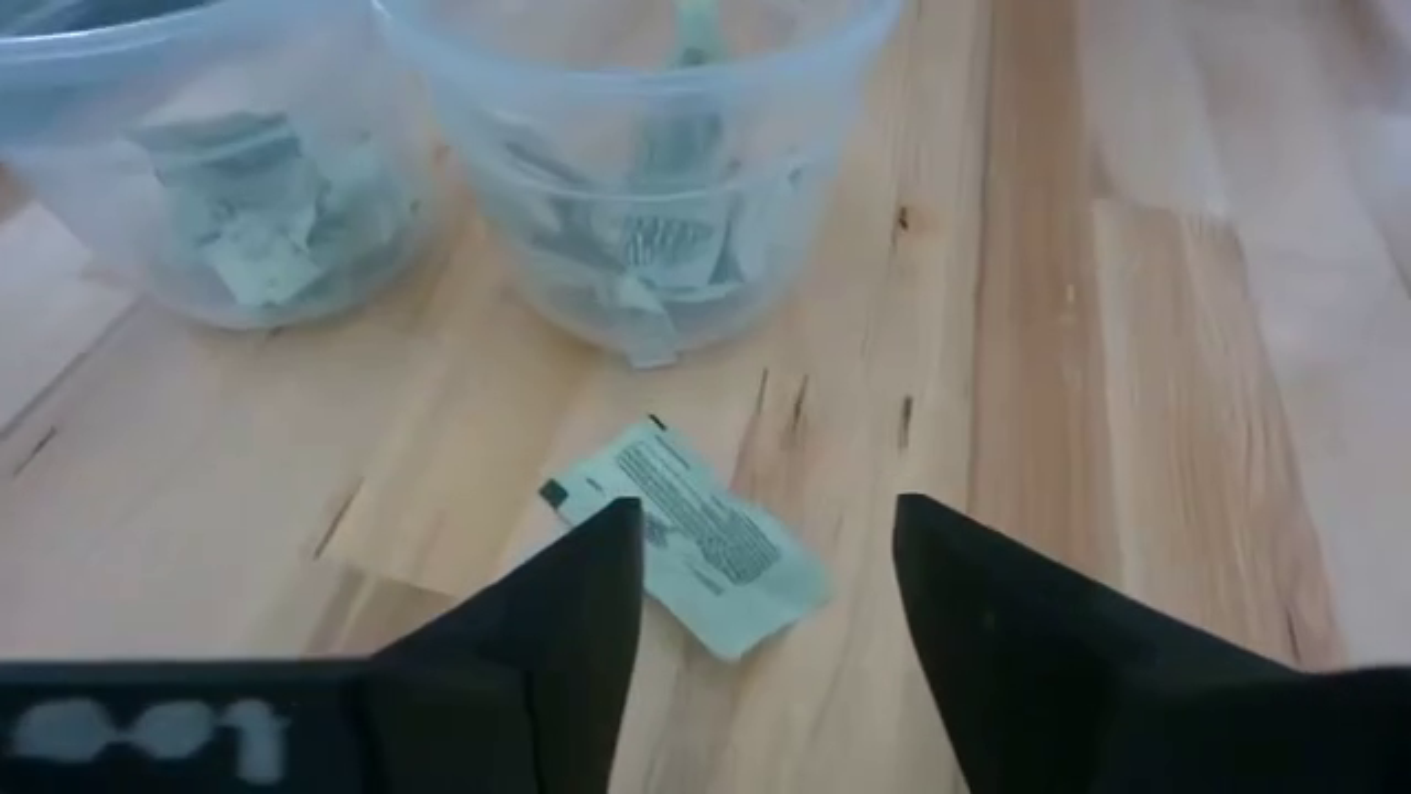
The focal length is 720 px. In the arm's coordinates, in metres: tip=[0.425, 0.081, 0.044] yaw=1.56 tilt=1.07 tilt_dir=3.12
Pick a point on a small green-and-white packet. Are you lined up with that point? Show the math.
Small green-and-white packet: at (695, 537)
Going straight down, the gripper lands at: (757, 645)
Offset right in the image ≈ -0.013 m
Offset up in the image ≈ 0.024 m
Image right, in the arm's axes = (cos(yaw), sin(yaw)) = (cos(1.56), sin(1.56)) = (0.011, 1.000)
Image up, in the arm's axes = (-sin(yaw), cos(yaw)) = (-1.000, 0.011)
Move = offset right * image right + offset up * image up = -0.013 * (0.011, 1.000) + 0.024 * (-1.000, 0.011) = (-0.024, -0.013) m
New position = tip + move = (0.425, 0.081) + (-0.024, -0.013) = (0.401, 0.068) m
Length of the move = sqrt((-0.024)^2 + (-0.013)^2) = 0.027 m
Lined up (within 0.02 m)? 0.027 >= 0.02, so no
